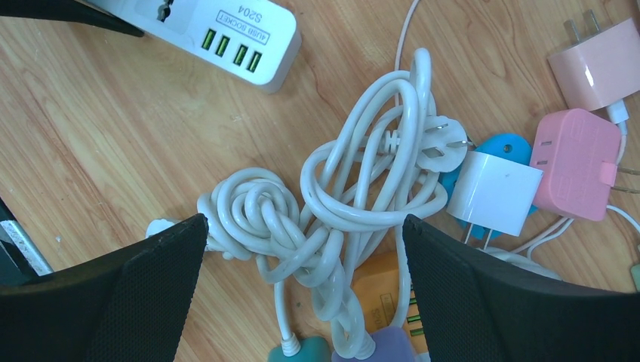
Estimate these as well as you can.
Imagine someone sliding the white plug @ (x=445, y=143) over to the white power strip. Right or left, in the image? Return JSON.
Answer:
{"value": "left"}
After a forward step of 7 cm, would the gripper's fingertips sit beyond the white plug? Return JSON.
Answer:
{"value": true}
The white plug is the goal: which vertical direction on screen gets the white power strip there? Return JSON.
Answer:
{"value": "down"}
